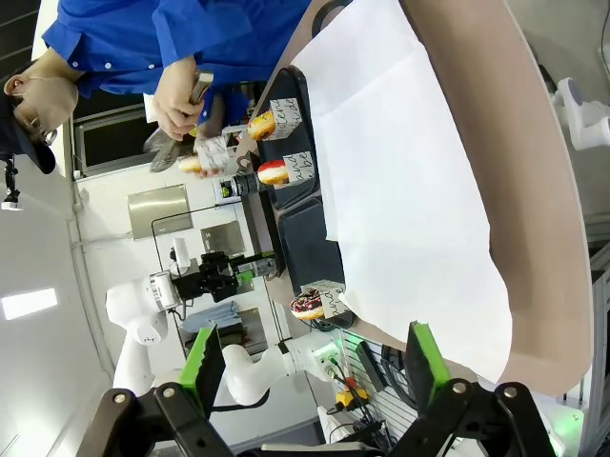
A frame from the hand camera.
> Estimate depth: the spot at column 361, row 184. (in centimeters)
Somewhere near 47.0 centimeters.
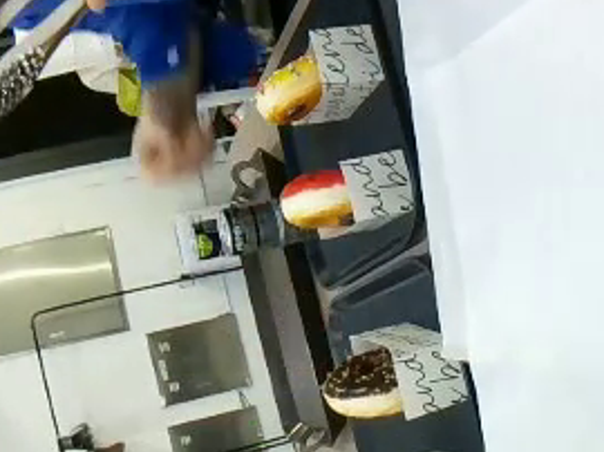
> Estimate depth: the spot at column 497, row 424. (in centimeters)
Somewhere near 52.7 centimeters.
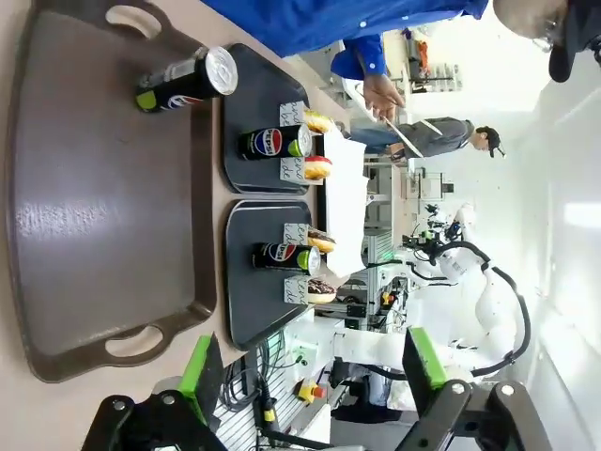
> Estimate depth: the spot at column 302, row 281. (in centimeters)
Somewhere near 70.6 centimeters.
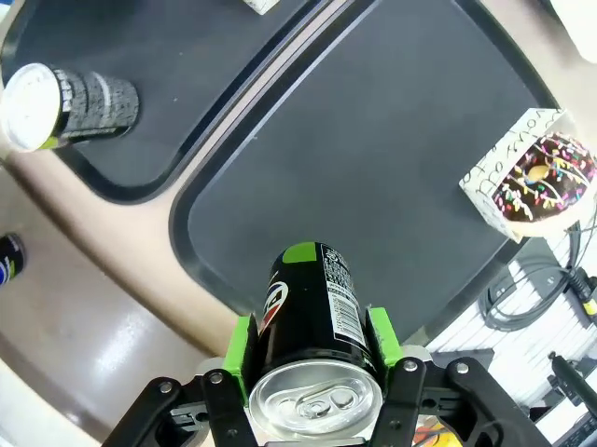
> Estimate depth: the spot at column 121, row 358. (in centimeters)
Somewhere near 32.5 centimeters.
